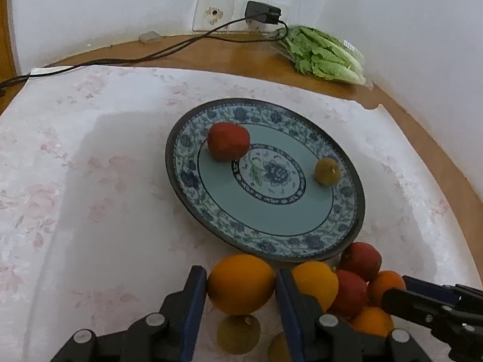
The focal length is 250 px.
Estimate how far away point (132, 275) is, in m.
0.136
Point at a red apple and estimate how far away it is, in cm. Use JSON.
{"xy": [228, 140], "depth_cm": 18.0}
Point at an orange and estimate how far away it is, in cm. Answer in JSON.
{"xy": [241, 284], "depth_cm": 11.2}
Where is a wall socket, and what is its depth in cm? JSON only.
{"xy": [215, 11], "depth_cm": 36.8}
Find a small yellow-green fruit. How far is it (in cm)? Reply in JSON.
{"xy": [327, 171], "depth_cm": 20.2}
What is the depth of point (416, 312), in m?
0.116
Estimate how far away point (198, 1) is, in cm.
33.1
